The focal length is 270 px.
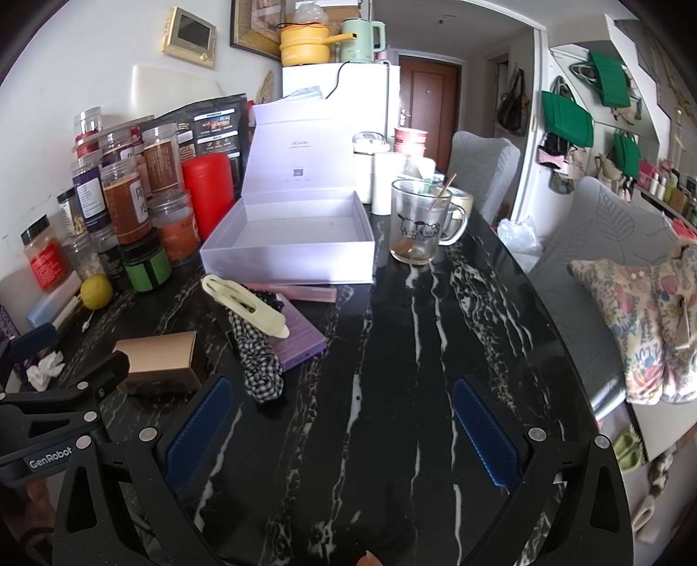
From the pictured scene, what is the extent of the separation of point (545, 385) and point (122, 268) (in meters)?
0.58

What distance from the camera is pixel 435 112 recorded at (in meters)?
3.00

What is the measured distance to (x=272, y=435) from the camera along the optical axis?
0.19 m

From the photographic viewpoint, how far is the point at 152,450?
0.05 meters

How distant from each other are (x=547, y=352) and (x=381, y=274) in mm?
244

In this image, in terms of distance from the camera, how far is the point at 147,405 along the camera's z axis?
19.3 cm

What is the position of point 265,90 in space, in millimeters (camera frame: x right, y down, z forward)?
(-240, -639, 622)

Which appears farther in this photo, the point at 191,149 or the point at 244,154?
the point at 244,154

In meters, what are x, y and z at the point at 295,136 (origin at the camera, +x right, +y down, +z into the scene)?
(-0.105, -0.356, 0.510)

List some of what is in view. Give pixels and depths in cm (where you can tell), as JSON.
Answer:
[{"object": "gold box", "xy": [161, 359], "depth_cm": 19.2}, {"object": "glass mug", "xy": [414, 227]}, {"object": "purple booklet", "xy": [301, 338], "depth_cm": 25.0}]

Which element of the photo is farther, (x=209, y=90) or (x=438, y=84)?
(x=438, y=84)

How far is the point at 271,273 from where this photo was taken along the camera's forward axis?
1.079 ft

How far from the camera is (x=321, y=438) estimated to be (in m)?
0.19

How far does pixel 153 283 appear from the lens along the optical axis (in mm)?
322

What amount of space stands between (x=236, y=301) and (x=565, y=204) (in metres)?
2.41

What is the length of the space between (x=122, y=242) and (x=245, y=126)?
35.2 centimetres

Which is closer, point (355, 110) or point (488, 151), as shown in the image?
point (488, 151)

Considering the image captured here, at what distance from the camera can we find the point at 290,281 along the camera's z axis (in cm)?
33.9
